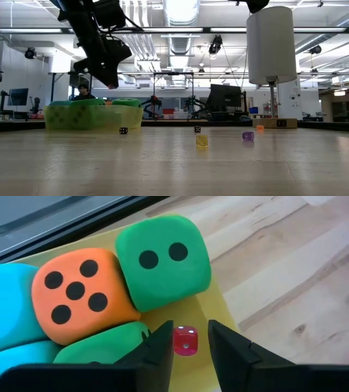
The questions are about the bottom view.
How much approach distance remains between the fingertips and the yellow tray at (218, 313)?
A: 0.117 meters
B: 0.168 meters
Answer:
A
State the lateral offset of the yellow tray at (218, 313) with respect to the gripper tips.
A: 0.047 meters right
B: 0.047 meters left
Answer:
A
